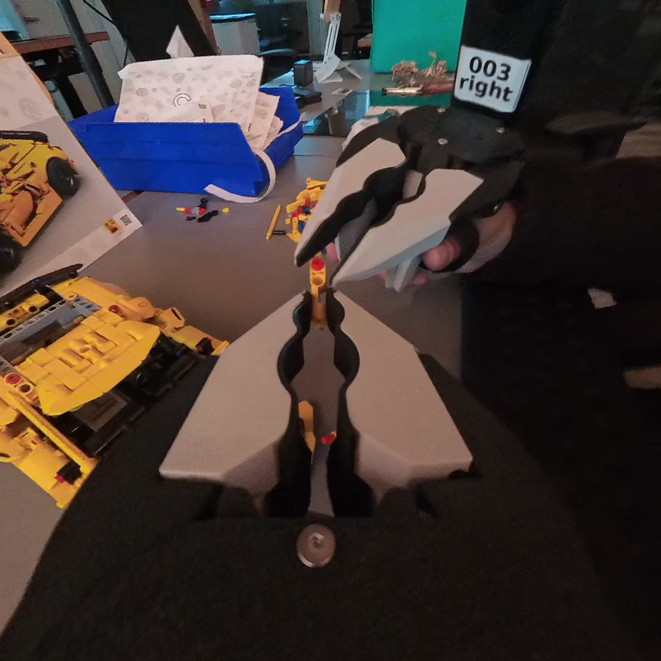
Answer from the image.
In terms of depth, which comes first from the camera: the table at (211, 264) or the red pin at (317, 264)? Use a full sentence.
Comparing how far the table at (211, 264) and the red pin at (317, 264) are from the camera, the nearer is the red pin.
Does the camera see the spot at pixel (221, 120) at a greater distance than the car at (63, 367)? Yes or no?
yes
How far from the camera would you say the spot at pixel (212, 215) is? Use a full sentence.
From the lens, the spot at pixel (212, 215) is about 43.7 cm away.
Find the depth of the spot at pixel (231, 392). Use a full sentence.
From the lens, the spot at pixel (231, 392) is about 8.2 cm away.
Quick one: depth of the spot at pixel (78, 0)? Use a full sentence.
From the lens, the spot at pixel (78, 0) is about 323.4 cm away.
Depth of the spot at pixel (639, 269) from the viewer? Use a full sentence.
From the viewpoint of this photo, the spot at pixel (639, 269) is 24.8 cm away.
